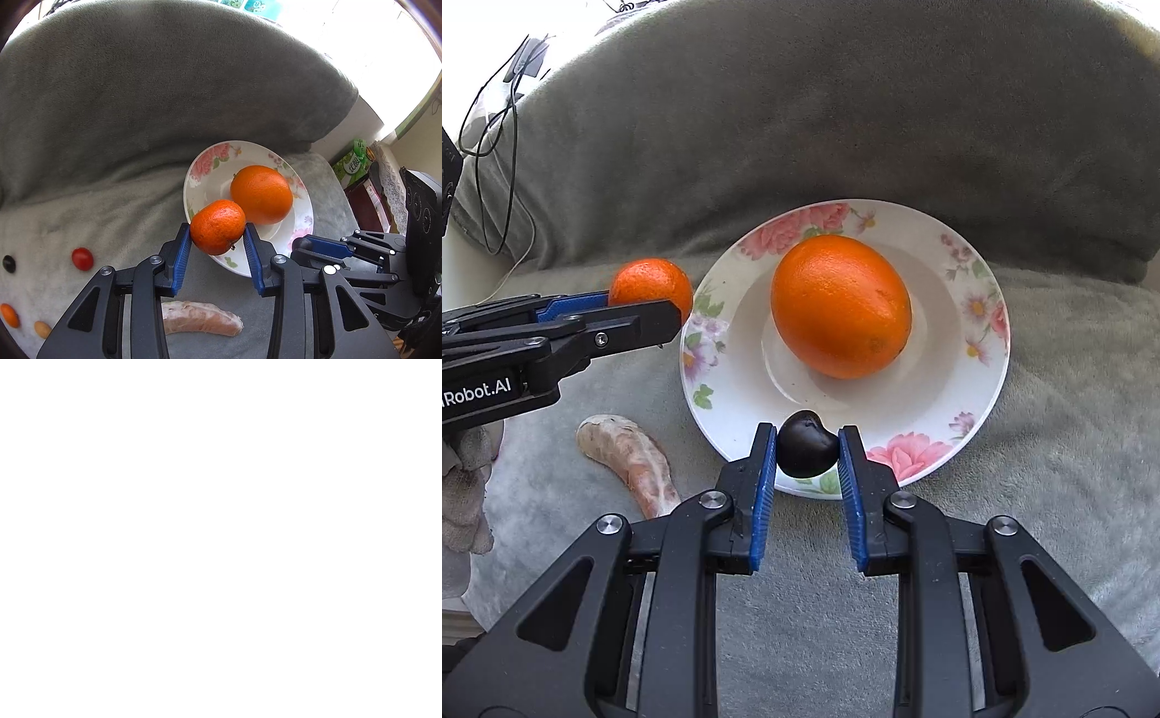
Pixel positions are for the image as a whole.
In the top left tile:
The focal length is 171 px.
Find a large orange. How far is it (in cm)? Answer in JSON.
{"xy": [262, 194], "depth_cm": 16.8}
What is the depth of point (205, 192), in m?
0.194
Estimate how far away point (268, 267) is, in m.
0.073
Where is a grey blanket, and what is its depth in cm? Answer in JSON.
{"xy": [110, 215], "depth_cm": 15.8}
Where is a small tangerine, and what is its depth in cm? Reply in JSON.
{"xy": [218, 226], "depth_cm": 10.0}
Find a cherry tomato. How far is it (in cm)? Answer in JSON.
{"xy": [82, 259], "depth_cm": 11.3}
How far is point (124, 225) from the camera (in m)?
0.159
